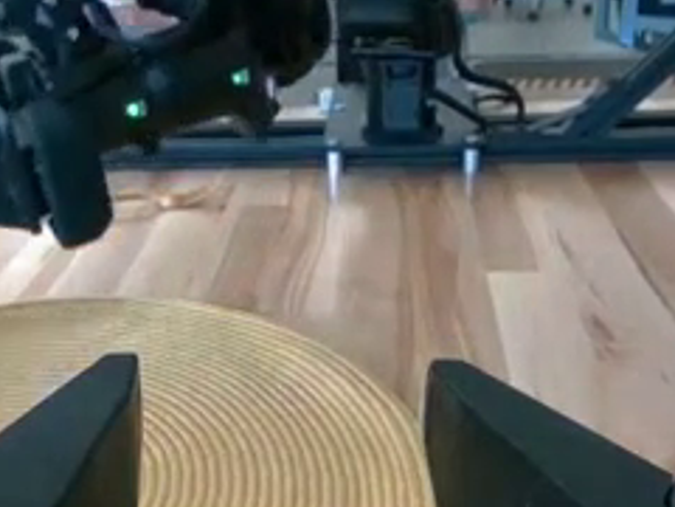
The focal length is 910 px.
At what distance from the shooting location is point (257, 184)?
72.2 centimetres

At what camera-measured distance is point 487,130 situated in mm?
752

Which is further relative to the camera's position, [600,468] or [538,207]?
[538,207]

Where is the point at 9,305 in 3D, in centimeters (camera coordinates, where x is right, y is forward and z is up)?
(-19.7, 52.6, -3.1)

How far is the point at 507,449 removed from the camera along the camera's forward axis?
0.087 m

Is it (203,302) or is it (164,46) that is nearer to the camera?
(164,46)

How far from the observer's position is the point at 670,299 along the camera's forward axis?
1.733 ft

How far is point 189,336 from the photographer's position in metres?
0.489

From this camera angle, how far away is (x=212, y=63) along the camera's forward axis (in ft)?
1.476

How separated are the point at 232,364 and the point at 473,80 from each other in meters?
0.420

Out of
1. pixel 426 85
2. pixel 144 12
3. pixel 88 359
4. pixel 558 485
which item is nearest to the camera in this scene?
pixel 558 485

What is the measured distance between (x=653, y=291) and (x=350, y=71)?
32.4cm

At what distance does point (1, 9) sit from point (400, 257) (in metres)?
0.291

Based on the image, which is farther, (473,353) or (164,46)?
(473,353)

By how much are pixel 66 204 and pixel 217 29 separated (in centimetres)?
12.2

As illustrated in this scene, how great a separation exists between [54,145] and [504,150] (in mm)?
446

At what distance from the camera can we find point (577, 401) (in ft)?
1.433

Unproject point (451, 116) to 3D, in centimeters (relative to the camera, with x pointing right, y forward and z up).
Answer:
(9.2, 78.2, 11.4)

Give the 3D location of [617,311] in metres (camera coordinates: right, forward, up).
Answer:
(0.149, 0.516, -0.031)

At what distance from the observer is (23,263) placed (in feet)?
1.937

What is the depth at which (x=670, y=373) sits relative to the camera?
0.457 metres

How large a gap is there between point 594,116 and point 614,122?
1.6cm

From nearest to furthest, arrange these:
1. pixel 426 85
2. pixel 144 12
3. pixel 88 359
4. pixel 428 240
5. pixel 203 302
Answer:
pixel 144 12 < pixel 88 359 < pixel 203 302 < pixel 428 240 < pixel 426 85
